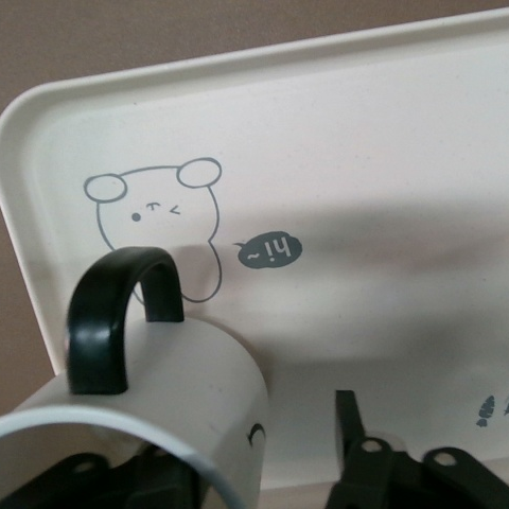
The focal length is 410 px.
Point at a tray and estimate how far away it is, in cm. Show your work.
Pixel: (343, 190)
Edges: (316, 39), (316, 484)
Apparent span = 484 - 39 = 445 px
Actual span ≈ 20.3 cm
Distance = focal length · actual span / apparent span = 410 · 20.3 / 445 = 18.7 cm
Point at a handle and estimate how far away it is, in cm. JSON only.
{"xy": [95, 318], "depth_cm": 11.4}
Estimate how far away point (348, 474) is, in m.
0.100
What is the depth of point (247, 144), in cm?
17.0
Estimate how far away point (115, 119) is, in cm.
16.8
